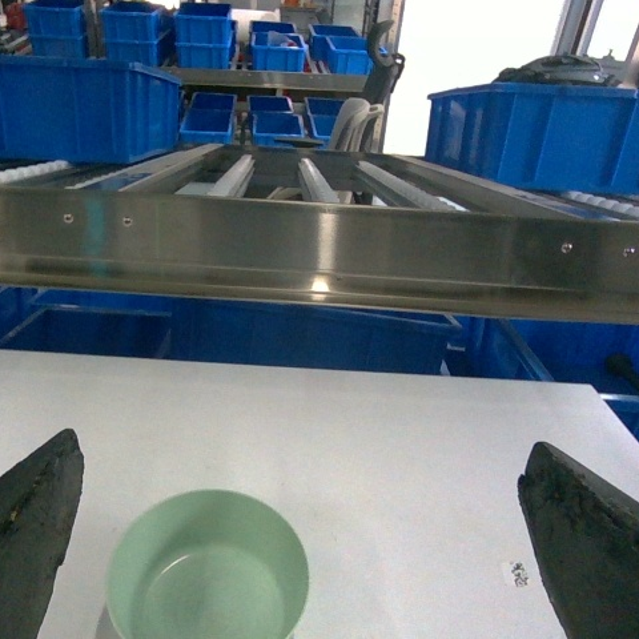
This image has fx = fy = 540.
- How much does the wrist need to advance for the fingertips to be even with the green bowl near (209,569)? No need to be exact.
- 0.16 m
- Which horizontal and vertical shift centers the end effector on the green bowl near (209,569)? No need to be exact.
- left by 0.04 m / down by 0.25 m
